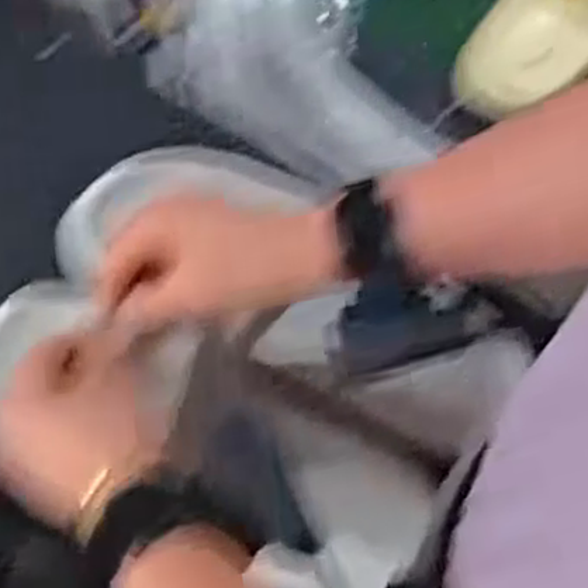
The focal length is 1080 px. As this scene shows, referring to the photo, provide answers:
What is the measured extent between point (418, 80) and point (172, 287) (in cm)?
37.2

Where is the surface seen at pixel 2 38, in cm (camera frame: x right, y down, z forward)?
(-22.1, -19.3, 83.5)

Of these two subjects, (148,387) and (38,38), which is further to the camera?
(38,38)

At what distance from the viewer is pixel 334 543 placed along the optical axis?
0.570 metres

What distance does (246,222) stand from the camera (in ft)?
1.772

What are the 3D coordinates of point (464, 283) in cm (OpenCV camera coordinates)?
(8.4, -0.5, 52.8)

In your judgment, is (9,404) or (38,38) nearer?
(9,404)

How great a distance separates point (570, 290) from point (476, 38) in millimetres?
353

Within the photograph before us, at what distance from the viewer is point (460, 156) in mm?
517

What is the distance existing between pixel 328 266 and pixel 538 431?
0.164 m

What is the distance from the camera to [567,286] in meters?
0.526

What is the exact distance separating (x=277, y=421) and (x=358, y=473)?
5.2 cm

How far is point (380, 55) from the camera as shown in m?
0.848

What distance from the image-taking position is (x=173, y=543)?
0.447 metres

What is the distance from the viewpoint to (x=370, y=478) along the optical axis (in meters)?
0.587

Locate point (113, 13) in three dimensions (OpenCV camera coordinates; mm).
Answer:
(-136, -212, 832)

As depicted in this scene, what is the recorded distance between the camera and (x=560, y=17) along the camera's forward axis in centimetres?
81.9

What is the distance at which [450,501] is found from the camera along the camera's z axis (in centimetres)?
52.7

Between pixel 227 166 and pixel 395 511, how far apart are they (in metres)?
0.237

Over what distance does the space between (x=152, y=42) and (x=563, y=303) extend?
454 millimetres
